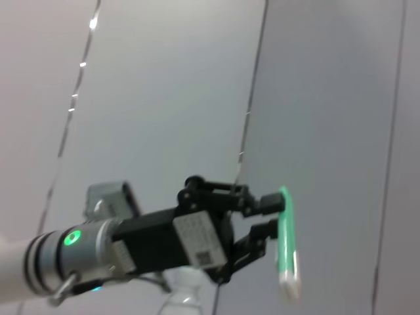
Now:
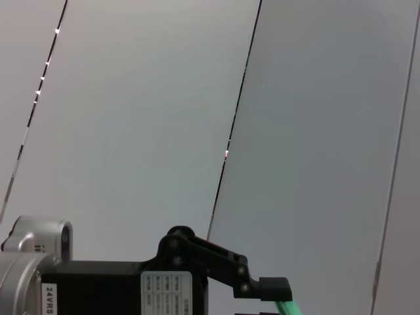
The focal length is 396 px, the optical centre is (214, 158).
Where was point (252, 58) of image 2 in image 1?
[255, 86]
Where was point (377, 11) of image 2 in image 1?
[363, 40]
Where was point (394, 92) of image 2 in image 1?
[382, 114]
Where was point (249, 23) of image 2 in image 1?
[250, 54]
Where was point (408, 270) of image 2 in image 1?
[403, 275]
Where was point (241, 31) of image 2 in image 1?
[244, 62]
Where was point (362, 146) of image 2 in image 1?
[357, 163]
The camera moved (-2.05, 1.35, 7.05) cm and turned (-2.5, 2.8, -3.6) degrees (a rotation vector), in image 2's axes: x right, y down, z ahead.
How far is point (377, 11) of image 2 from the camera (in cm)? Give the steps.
In image 1: (363, 40)
Lens distortion: small
Corrected for the turn = (363, 40) rotated by (2.5, -2.8, 3.6) degrees = (351, 32)
Disparity in x = 351 - 377 = -26 px
Pixels from centre = 351 - 214 = 137 px
Depth = (focal length × move right - pixels from centre × move ahead) / disparity = (396 × (-2.05) - 137 × 7.05) / (-26) = (-811.8 - 965.85) / (-26) = -1777.65 / (-26) = 68.4 cm
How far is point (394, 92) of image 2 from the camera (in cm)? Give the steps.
In image 1: (382, 114)
Lens distortion: small
Corrected for the turn = (382, 114) rotated by (2.5, -2.8, 3.6) degrees = (363, 107)
Disparity in x = 363 - 394 = -31 px
Pixels from centre = 363 - 214 = 149 px
Depth = (focal length × move right - pixels from centre × move ahead) / disparity = (396 × (-2.05) - 149 × 7.05) / (-31) = (-811.8 - 1050.45) / (-31) = -1862.25 / (-31) = 60.1 cm
